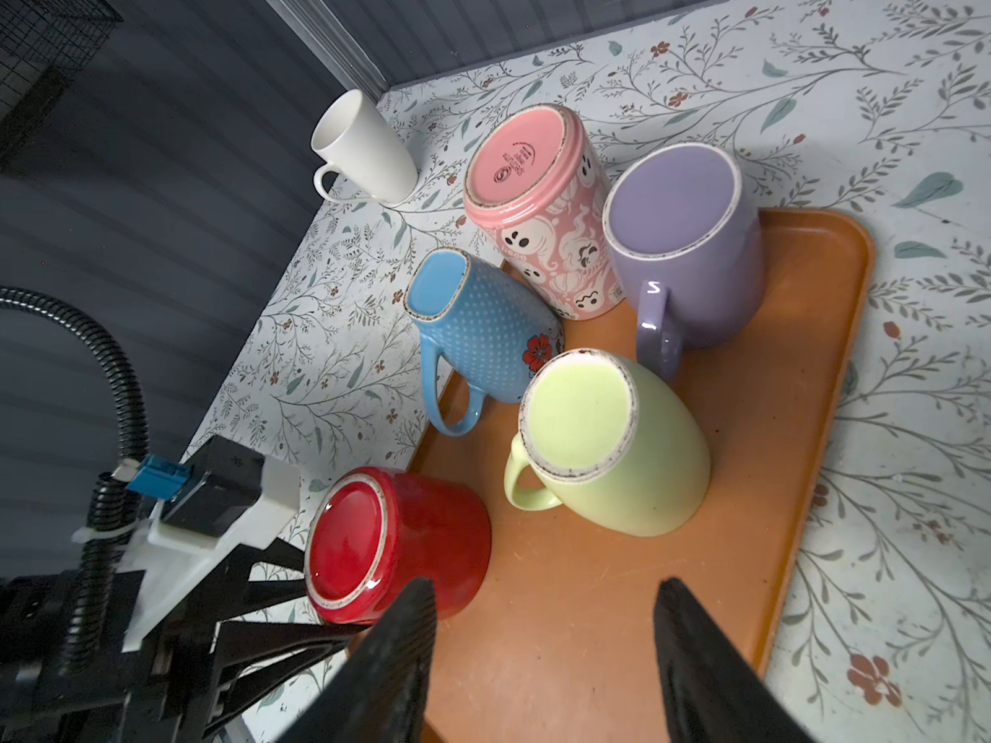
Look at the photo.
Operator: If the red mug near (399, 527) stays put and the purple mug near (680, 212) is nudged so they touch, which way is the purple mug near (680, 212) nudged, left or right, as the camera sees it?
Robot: left
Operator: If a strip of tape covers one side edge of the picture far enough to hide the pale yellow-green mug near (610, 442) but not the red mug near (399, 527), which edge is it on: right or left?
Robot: right
